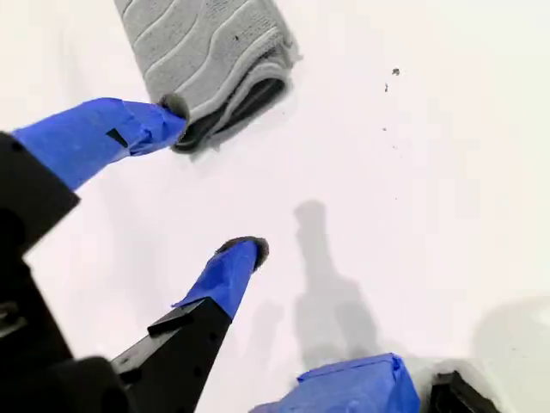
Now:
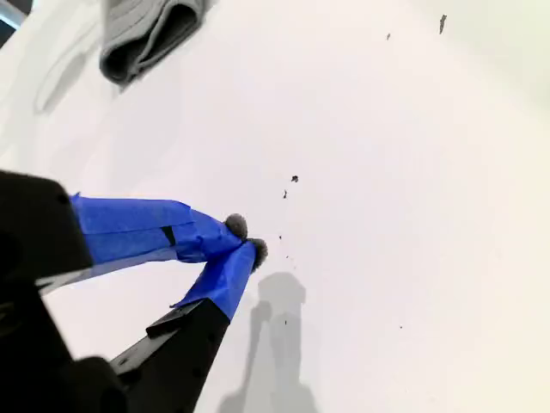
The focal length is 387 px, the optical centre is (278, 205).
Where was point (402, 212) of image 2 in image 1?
[501, 107]
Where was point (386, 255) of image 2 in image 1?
[484, 145]
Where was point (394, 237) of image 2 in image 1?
[492, 130]
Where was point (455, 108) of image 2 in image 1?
out of view
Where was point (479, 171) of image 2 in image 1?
out of view
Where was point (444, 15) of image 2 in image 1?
out of view
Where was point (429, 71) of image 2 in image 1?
out of view
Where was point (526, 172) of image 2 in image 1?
out of view
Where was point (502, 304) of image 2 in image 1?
out of view
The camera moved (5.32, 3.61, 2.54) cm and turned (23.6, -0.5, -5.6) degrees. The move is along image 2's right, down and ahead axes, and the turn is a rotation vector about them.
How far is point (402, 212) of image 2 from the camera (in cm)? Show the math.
Match in image 1: (501, 107)
Lens distortion: small
Corrected for the turn = (501, 107) rotated by (-23.6, 0.5, 5.6) degrees = (505, 291)
Disparity in x = 505 - 402 = 103 px
Pixels from centre = 505 - 278 = 227 px
Depth = (focal length · move right - pixels from centre · move ahead) / disparity = (387 · 5.32 - 227 · 2.54) / 103 = (2058.84 - 576.58) / 103 = 1482.26 / 103 = 14.4 cm
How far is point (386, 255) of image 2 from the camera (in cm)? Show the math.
Match in image 1: (484, 145)
Lens distortion: small
Corrected for the turn = (484, 145) rotated by (-23.6, 0.5, 5.6) degrees = (492, 329)
Disparity in x = 492 - 386 = 106 px
Pixels from centre = 492 - 278 = 214 px
Depth = (focal length · move right - pixels from centre · move ahead) / disparity = (387 · 5.32 - 214 · 2.54) / 106 = (2058.84 - 543.56) / 106 = 1515.28 / 106 = 14.3 cm
